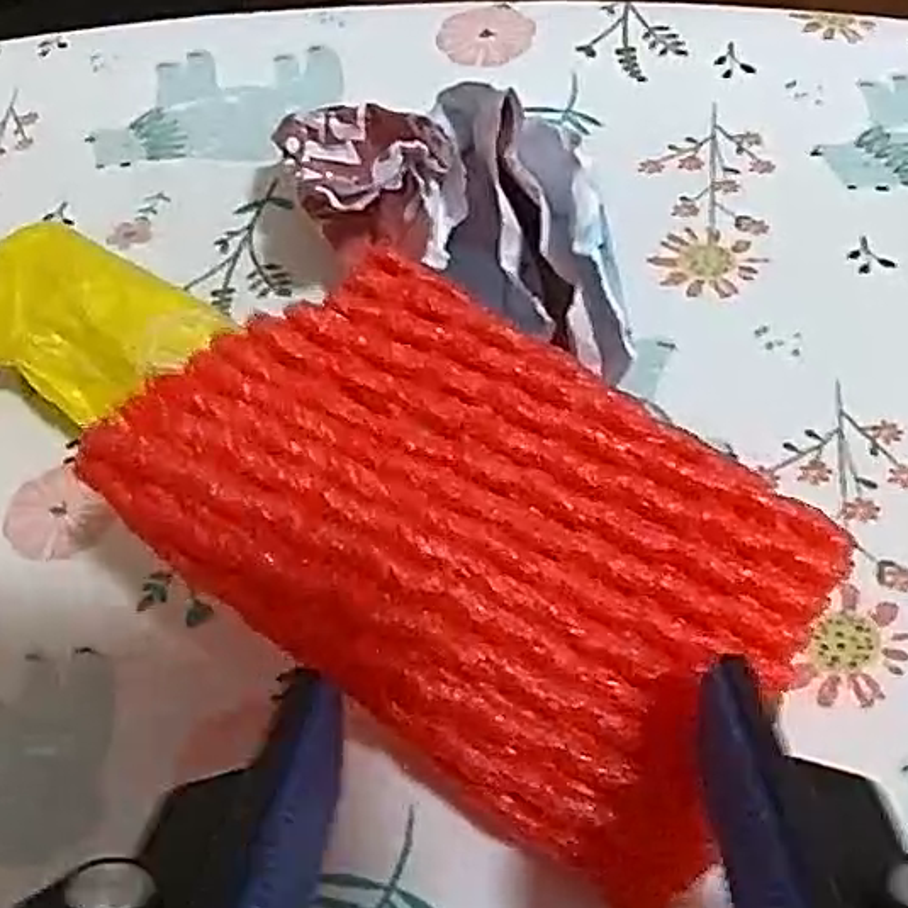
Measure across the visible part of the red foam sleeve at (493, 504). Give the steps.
Real size ≈ 5.4 cm
Opposite edges: (359, 703), (585, 370)
Apparent size = √((585 - 359)² + (703 - 370)²) = 402 px
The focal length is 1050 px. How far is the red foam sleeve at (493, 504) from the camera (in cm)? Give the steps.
Depth = focal length × real size / apparent size = 1050 × 5.4 / 402 = 14.1 cm
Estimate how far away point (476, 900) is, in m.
0.12
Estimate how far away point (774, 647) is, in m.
0.13
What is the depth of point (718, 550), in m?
0.13
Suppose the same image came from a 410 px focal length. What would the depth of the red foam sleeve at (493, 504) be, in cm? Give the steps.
Depth = focal length × real size / apparent size = 410 × 5.4 / 402 = 5.5 cm
